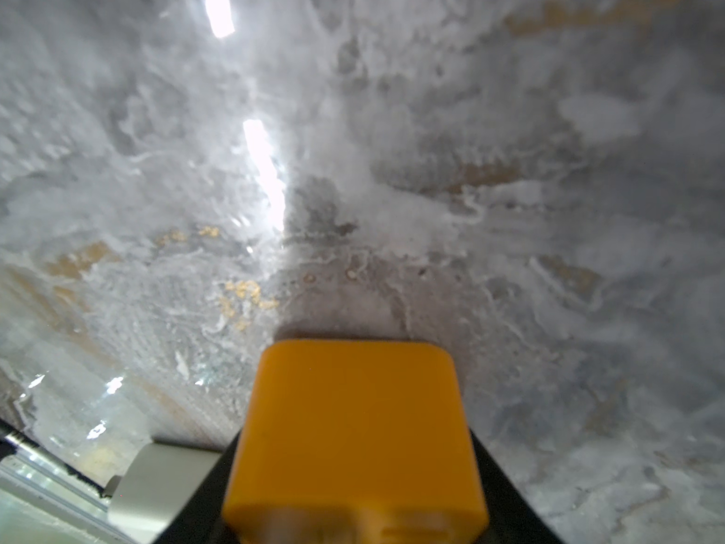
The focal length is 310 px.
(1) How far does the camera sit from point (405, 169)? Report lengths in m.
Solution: Measured from the camera, point (405, 169) is 0.050 meters away.
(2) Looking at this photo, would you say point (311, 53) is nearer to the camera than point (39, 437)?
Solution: yep
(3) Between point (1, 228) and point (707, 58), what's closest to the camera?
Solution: Between point (1, 228) and point (707, 58), the one that comes first in depth is point (707, 58).
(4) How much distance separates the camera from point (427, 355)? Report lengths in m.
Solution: In this image, the depth of point (427, 355) is roughly 0.072 meters.
